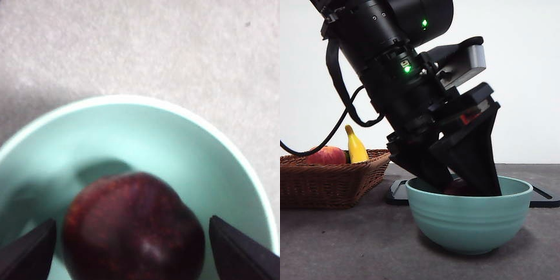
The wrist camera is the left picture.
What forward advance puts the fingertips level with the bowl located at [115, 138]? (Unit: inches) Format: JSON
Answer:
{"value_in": 1.6}
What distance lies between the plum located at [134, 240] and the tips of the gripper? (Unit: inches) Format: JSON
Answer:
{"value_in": 0.8}
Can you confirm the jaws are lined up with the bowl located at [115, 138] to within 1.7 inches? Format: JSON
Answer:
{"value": true}
